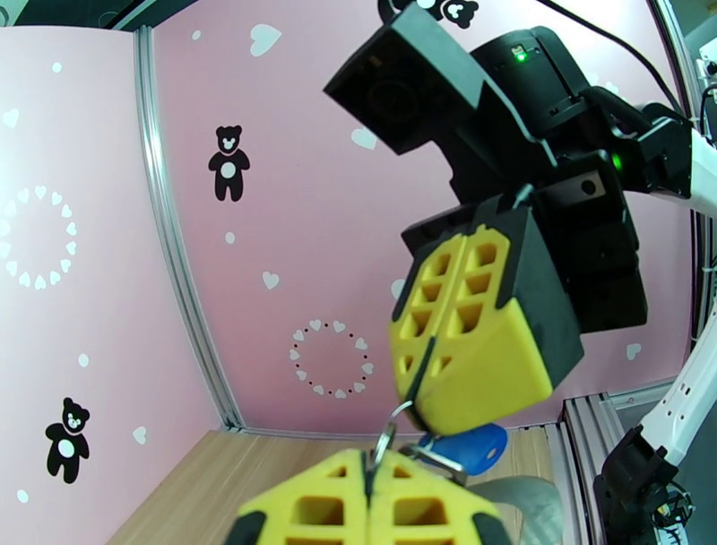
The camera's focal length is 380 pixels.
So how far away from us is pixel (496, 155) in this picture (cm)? 14
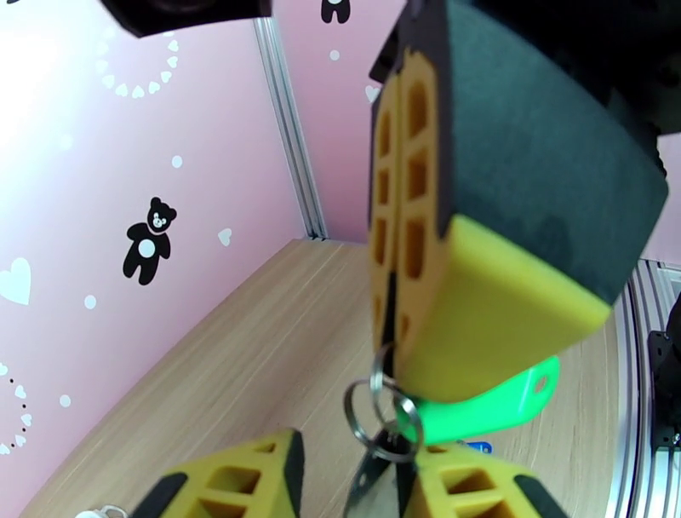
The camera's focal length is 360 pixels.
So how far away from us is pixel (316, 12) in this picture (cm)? 59
